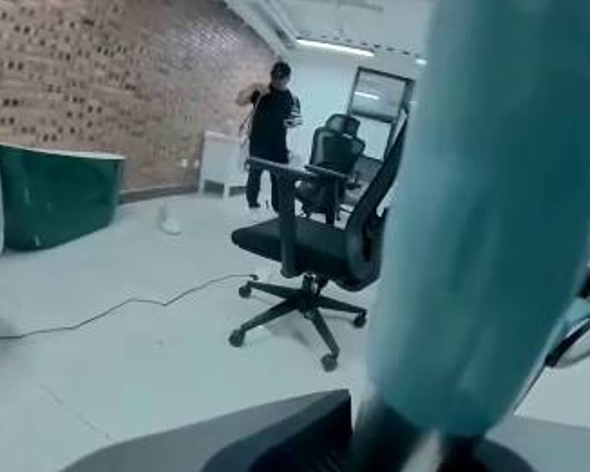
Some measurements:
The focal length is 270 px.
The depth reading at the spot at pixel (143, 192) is 2.84m.
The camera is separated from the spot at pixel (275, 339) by 1.15m.
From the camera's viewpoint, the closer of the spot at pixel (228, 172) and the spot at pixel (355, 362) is the spot at pixel (355, 362).
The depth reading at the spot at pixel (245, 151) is 3.74m.
